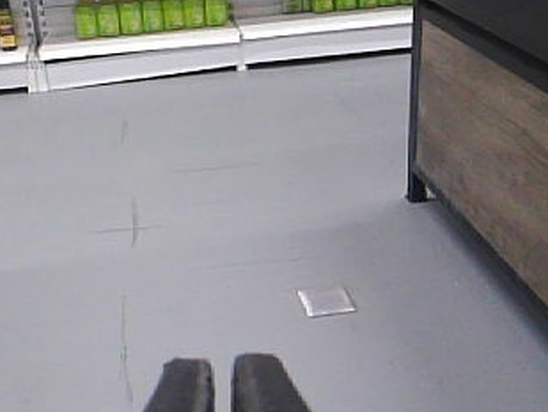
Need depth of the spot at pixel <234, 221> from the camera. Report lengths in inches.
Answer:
Roughly 99.0 inches.
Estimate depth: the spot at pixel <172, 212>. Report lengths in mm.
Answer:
Roughly 2589 millimeters.
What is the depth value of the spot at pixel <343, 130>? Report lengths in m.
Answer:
The camera is 3.182 meters from the spot at pixel <343, 130>.
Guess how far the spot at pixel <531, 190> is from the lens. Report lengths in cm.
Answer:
175.9 centimeters from the camera.
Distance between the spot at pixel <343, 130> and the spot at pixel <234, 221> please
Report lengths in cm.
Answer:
That's roughly 82.1 centimeters.
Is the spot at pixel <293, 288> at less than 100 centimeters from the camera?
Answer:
No.
